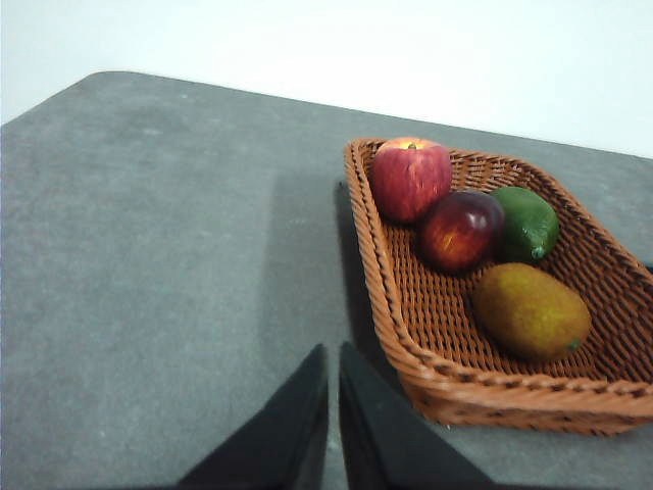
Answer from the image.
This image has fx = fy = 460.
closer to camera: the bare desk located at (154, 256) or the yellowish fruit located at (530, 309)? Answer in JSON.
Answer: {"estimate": "yellowish fruit"}
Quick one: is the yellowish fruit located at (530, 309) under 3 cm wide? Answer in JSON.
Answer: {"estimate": false}
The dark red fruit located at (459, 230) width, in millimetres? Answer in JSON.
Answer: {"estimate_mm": 66}
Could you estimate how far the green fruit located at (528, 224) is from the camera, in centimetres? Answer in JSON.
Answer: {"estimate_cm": 35.5}
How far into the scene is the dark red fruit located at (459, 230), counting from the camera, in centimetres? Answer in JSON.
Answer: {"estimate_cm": 33.0}
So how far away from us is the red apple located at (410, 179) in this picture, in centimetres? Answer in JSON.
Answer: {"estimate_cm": 37.1}
